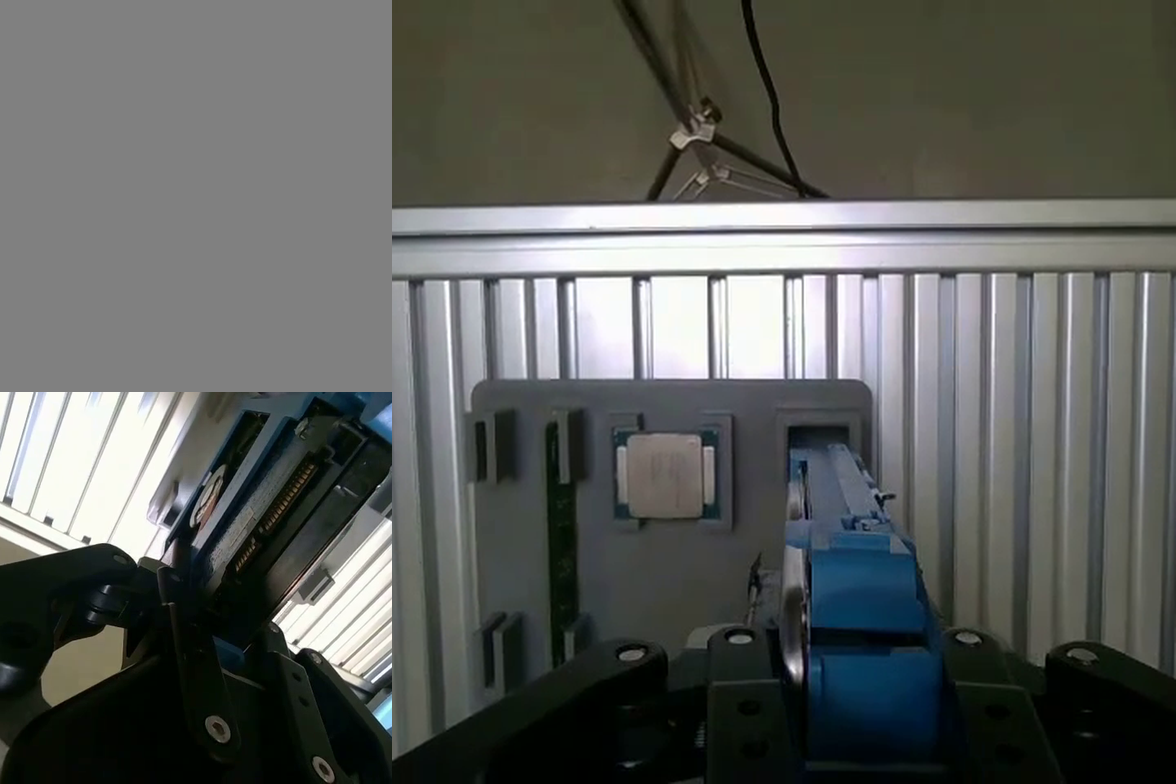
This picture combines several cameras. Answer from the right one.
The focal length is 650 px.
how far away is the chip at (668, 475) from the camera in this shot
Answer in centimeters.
roughly 32 cm
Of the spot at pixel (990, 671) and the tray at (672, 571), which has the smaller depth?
the spot at pixel (990, 671)
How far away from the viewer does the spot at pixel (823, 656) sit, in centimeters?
roughly 11 cm
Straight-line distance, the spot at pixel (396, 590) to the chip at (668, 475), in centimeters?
roughly 17 cm
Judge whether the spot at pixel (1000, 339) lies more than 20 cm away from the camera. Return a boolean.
true
